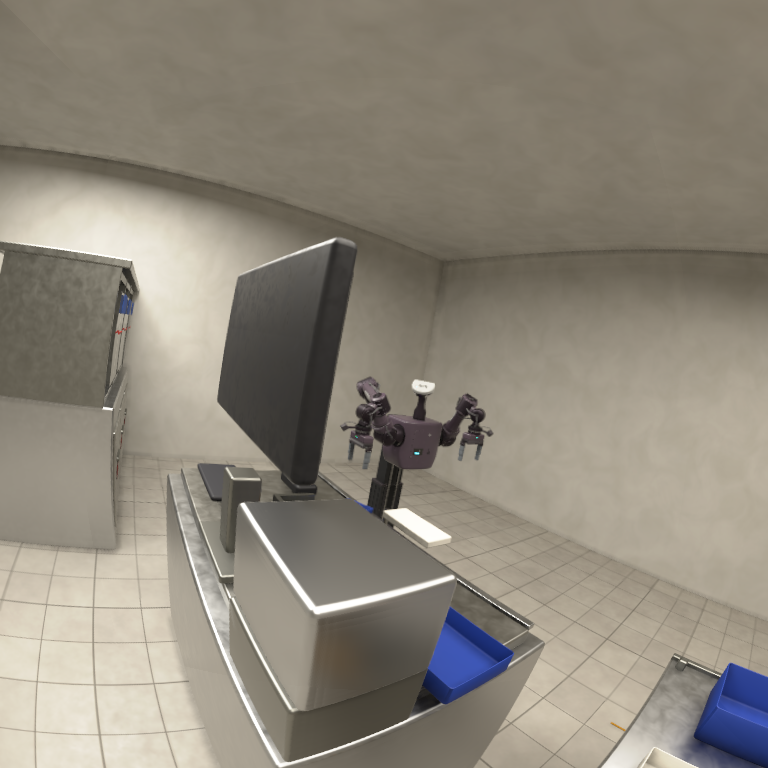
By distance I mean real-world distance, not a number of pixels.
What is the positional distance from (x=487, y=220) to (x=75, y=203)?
4732 mm

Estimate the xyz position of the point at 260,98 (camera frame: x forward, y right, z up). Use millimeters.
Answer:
(2235, -910, 2103)

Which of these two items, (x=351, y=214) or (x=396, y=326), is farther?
(x=396, y=326)

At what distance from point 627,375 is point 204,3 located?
4.721m

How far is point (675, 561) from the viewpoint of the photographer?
2.845 m

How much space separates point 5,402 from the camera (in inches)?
63.44

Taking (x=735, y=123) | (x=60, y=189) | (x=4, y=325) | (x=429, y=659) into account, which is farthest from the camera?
(x=60, y=189)

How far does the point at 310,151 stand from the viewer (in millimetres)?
3076

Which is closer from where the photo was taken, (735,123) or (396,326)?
(735,123)

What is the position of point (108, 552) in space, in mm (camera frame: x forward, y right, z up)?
(2083, -1936, -1184)

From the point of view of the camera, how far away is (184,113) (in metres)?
2.400

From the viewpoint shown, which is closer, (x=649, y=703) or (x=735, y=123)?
(x=649, y=703)

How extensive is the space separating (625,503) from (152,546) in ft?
14.431

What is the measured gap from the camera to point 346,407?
18.312ft

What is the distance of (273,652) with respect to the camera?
49.2cm

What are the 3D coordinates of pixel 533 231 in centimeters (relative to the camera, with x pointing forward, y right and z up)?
(400.8, 171.1, 174.6)

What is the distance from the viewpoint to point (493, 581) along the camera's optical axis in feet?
9.475

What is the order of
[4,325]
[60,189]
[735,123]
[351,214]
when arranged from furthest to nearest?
[351,214], [60,189], [4,325], [735,123]

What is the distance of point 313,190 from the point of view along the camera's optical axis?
13.220 feet

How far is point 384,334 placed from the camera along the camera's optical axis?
5.751 m

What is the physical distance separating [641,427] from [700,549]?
143.8 centimetres

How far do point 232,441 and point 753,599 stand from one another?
613.3cm

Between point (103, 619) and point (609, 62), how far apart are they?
401.2 centimetres
